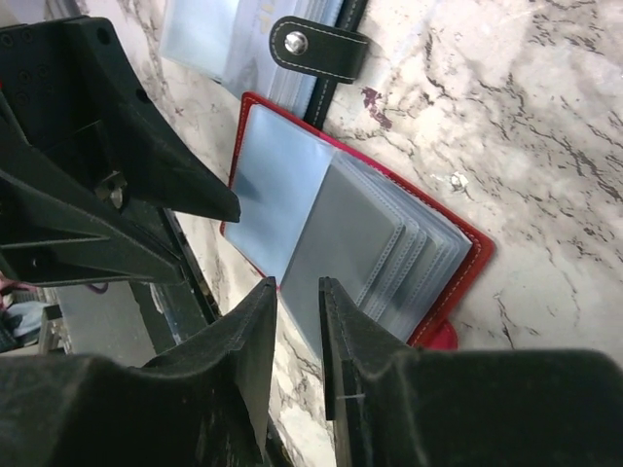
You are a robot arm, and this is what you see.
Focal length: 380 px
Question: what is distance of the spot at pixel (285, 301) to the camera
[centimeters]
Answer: ~21.9 centimeters

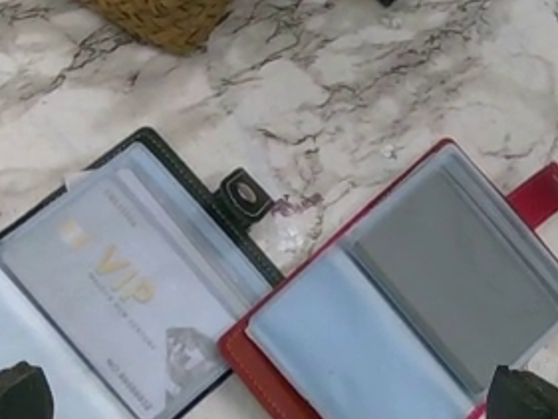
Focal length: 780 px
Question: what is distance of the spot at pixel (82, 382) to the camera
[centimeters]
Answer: ~29.5 centimeters

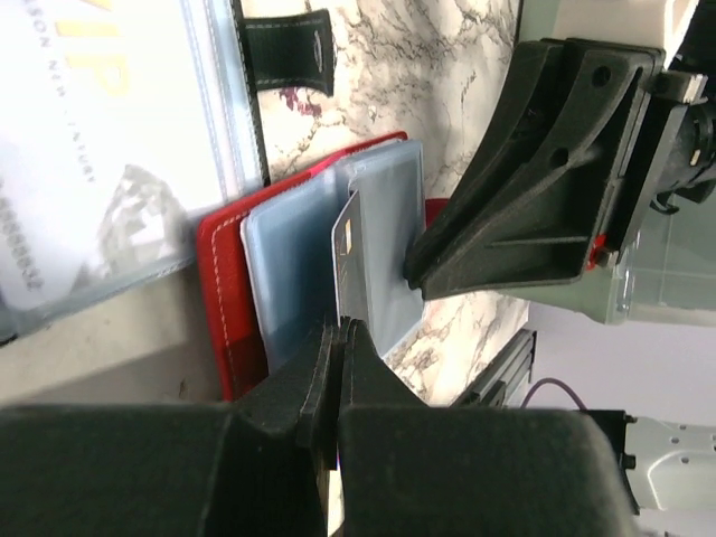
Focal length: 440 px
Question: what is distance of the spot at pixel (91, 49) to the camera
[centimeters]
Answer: ~8.6 centimeters

